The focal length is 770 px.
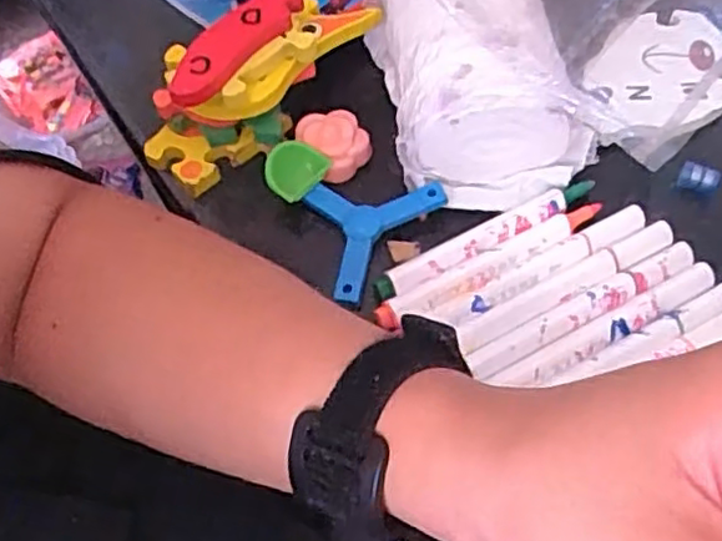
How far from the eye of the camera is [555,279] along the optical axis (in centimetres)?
32.9

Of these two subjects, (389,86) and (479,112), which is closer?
(479,112)

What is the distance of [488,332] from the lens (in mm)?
322

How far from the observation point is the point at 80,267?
30.2 cm

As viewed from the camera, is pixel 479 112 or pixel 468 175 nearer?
pixel 479 112

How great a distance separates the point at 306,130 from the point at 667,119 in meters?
0.18

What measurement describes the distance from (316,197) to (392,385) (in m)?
0.15

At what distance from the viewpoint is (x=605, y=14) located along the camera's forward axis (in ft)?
1.06

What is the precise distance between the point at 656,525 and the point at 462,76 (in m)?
0.20

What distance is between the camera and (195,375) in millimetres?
270

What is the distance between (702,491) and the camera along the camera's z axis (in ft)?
0.60

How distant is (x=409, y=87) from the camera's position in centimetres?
34.3

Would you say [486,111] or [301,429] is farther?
[486,111]

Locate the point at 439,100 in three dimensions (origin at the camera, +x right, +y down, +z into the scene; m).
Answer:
(0.034, -0.073, 0.324)

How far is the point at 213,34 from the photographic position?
34.4 centimetres

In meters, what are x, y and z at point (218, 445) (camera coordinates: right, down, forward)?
(-0.051, 0.063, 0.284)

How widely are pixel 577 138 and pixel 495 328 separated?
0.10 m

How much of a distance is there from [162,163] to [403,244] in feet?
0.42

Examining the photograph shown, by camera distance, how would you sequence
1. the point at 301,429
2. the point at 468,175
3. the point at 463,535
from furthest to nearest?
the point at 468,175 → the point at 301,429 → the point at 463,535

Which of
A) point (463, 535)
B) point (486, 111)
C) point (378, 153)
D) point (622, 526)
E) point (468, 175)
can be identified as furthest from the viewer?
point (378, 153)

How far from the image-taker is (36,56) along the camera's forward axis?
648 mm

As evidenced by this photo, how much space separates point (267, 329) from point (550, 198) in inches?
6.05

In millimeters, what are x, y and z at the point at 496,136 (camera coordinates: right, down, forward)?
(60, -59, 336)
